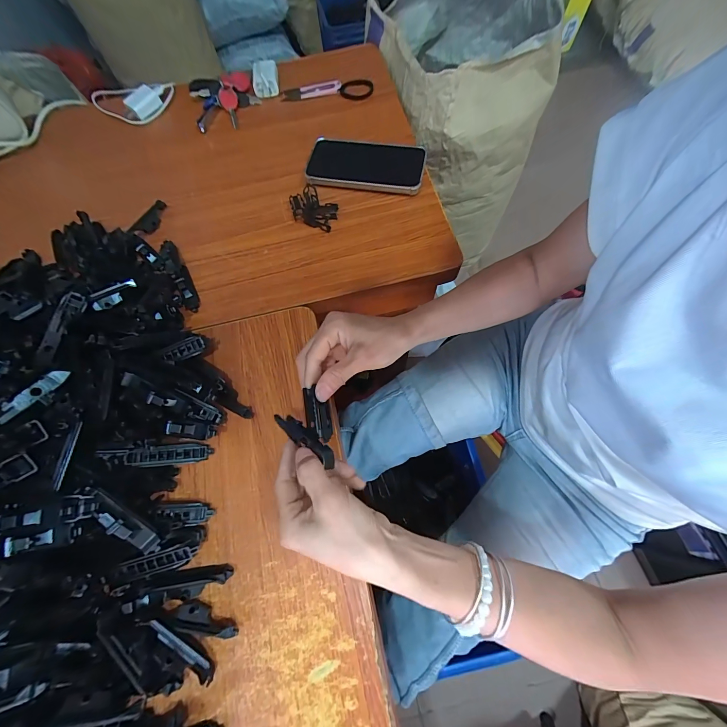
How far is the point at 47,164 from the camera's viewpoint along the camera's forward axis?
20.83 inches

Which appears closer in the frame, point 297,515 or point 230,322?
point 297,515

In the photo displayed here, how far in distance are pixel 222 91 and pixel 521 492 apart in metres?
0.774

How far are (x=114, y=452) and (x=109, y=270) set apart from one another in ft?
0.726

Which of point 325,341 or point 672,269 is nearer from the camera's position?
point 672,269

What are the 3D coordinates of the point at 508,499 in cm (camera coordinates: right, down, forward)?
(19.8, 18.6, 42.5)

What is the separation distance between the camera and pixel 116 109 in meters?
0.532

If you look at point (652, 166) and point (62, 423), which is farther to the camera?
point (62, 423)

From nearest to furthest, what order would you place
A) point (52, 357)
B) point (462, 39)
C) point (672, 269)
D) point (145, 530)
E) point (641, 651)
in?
point (672, 269) → point (641, 651) → point (145, 530) → point (52, 357) → point (462, 39)

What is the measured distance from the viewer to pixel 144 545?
27.3 cm

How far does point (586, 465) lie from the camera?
1.087 feet

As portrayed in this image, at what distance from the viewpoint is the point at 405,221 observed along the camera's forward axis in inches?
16.59

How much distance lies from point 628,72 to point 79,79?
6.997 feet

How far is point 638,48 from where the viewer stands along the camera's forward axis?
3.903ft

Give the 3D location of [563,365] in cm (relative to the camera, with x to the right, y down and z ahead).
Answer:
(21.9, 0.3, 34.1)

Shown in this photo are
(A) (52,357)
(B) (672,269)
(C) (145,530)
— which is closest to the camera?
(B) (672,269)

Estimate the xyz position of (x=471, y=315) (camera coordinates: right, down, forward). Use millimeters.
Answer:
(117, -52, 336)

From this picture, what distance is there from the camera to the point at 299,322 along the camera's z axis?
38.0 centimetres

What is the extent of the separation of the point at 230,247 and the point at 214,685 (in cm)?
46.9

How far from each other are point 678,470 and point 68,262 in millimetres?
673

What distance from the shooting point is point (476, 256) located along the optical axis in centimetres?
88.4

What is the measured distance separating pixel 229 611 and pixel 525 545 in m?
0.343

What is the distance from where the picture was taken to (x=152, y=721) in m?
0.258
